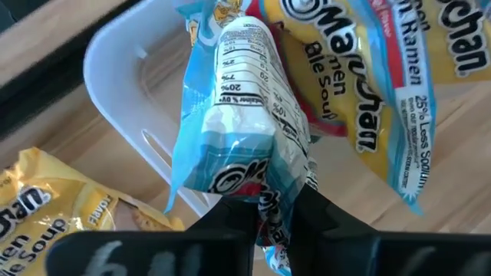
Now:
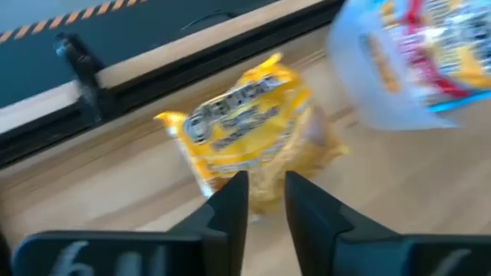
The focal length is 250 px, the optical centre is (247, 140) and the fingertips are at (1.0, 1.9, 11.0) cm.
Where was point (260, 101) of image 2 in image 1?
[29, 225]
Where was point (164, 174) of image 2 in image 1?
out of view
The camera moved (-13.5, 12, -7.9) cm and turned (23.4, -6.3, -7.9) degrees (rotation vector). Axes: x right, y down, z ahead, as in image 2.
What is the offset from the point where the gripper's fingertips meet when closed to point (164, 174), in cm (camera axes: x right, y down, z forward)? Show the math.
Match in image 1: out of view, so can't triangulate
Depth ≈ 21.9 cm
Right of the camera = (x − centre x) × depth ÷ focal length = (164 − 247) × 21.9 ÷ 250 = -7.3 cm
Down from the camera = (y − centre y) × depth ÷ focal length = (174 − 140) × 21.9 ÷ 250 = 3.0 cm
From the fingertips = (right, down, depth) − fingertips = (-7.3, 3.0, 21.9) − (1.0, 1.9, 11.0) = (-8.3, 1.1, 10.9) cm
Is that point where the fingertips would close? no
